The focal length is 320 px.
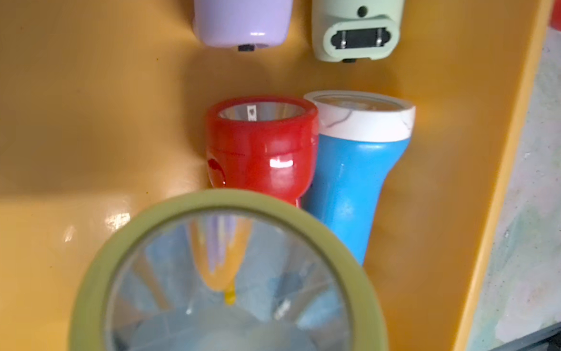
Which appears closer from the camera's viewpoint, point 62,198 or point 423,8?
point 62,198

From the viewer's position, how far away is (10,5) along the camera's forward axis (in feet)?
0.32

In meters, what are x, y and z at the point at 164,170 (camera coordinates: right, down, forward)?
(-0.055, -0.002, 0.142)

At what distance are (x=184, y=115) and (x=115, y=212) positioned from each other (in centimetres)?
5.3

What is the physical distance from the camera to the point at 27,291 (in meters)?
0.13

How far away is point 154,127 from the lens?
13.4 centimetres

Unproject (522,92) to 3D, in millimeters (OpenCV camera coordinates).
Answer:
(82, -27, 130)

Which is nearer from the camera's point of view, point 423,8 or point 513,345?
point 423,8

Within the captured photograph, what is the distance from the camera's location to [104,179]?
0.426 feet

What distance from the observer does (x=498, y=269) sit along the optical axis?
1.022 ft

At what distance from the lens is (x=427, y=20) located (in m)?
0.15

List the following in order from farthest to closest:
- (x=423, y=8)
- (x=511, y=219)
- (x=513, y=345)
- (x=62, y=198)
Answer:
(x=513, y=345), (x=511, y=219), (x=423, y=8), (x=62, y=198)

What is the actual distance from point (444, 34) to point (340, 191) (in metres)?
0.07

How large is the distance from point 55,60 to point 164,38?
43 mm

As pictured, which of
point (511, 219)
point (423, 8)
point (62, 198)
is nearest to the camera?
point (62, 198)

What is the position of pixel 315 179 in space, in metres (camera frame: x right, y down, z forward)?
(0.014, 0.002, 0.154)

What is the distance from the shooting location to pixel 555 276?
1.188ft

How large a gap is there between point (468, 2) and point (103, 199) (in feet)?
0.54

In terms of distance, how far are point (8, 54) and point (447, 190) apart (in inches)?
7.23

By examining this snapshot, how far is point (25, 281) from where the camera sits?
4.94 inches

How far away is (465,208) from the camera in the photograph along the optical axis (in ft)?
0.49

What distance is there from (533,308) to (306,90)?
0.34 metres

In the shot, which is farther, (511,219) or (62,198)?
(511,219)
